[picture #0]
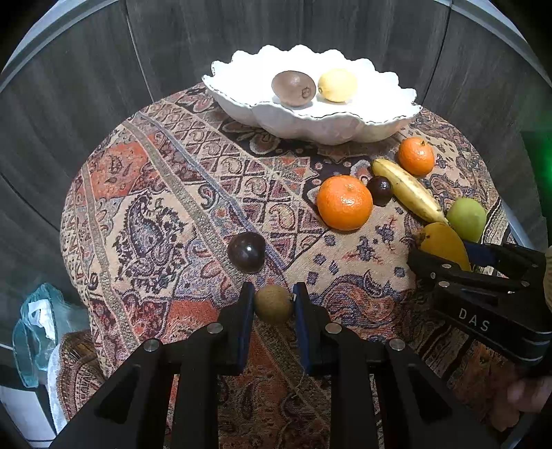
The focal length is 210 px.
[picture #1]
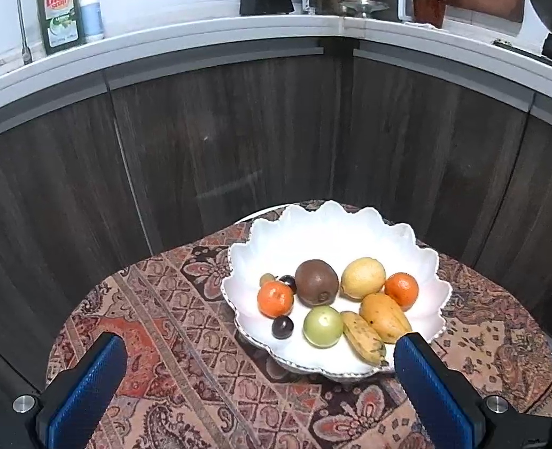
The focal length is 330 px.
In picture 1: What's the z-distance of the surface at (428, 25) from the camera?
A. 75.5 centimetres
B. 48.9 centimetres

A

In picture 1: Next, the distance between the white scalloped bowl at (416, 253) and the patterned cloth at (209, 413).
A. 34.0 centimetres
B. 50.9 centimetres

A

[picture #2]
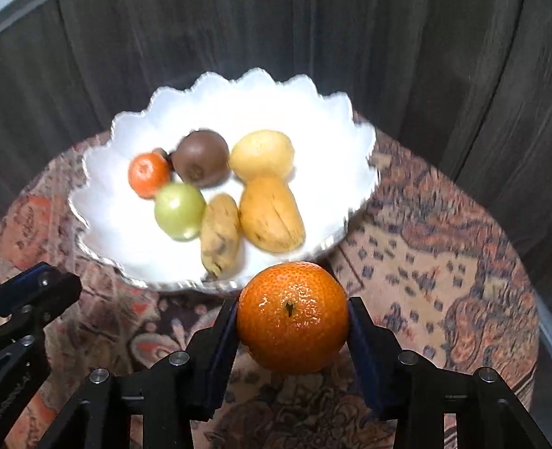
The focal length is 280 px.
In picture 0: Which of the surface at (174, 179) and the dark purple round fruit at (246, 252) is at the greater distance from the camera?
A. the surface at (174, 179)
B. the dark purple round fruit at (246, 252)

A

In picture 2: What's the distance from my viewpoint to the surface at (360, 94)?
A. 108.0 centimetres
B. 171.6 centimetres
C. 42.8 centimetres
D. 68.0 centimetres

C

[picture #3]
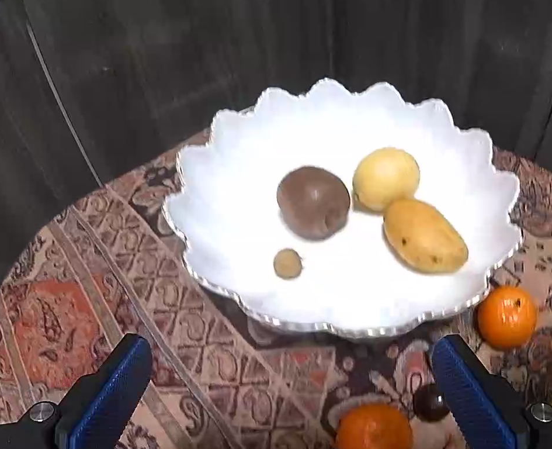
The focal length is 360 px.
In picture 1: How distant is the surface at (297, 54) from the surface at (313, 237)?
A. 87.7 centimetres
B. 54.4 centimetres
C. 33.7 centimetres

C

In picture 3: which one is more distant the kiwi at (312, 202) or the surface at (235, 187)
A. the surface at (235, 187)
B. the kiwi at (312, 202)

A

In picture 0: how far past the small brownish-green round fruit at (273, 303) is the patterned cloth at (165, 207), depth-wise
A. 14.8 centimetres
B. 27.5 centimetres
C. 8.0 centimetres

C

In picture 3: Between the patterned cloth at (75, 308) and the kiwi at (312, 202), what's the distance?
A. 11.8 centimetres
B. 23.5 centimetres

B

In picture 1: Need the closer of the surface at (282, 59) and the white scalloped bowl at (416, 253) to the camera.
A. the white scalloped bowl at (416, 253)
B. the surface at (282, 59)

A

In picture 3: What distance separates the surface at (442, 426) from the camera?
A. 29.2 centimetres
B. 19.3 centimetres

B

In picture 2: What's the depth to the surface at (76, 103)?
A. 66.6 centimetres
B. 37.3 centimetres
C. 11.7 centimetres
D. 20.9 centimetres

B

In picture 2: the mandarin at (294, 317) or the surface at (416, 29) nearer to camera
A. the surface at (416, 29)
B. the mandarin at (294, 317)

B

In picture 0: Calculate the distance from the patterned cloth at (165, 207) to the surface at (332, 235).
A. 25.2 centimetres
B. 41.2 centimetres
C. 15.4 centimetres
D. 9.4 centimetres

C

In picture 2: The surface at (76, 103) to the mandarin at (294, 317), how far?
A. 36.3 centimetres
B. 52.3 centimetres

B

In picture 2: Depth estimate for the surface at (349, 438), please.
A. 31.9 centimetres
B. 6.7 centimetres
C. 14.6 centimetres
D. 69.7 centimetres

C

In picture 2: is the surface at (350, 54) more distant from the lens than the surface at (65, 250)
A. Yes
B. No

A

